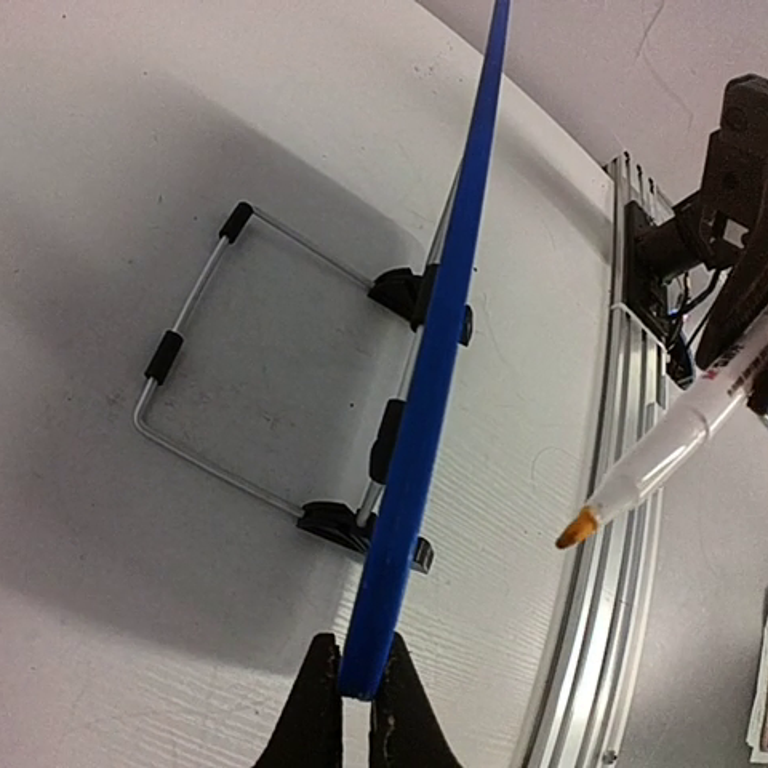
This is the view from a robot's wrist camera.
Suppose the yellow cap @ (x=584, y=527) gets nudged to the left in the picture; would it end up more centred?
a: no b: yes
b: yes

In standard image coordinates, is the x value of the yellow cap @ (x=584, y=527) less than half the image width?
a: no b: yes
a: no

